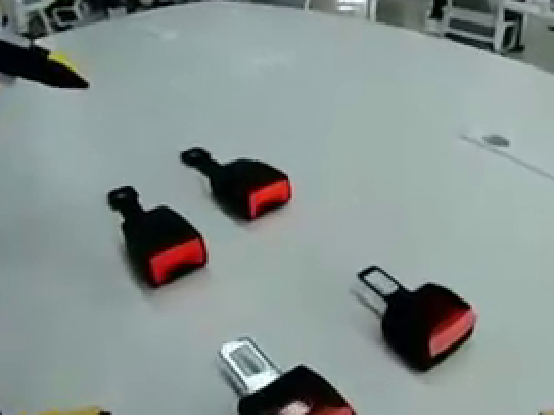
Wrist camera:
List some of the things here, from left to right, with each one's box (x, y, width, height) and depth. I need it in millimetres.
black seat belt buckle: [108, 186, 101, 102]; 297 mm
black seat belt buckle: [180, 147, 112, 74]; 362 mm
black seat belt buckle: [358, 266, 118, 106]; 248 mm

